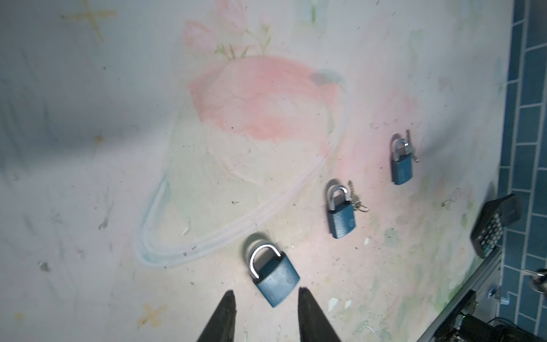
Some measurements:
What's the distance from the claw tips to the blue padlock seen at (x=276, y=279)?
About 12.5 centimeters.
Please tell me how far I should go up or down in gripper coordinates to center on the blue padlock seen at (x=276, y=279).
9.1 centimeters down.
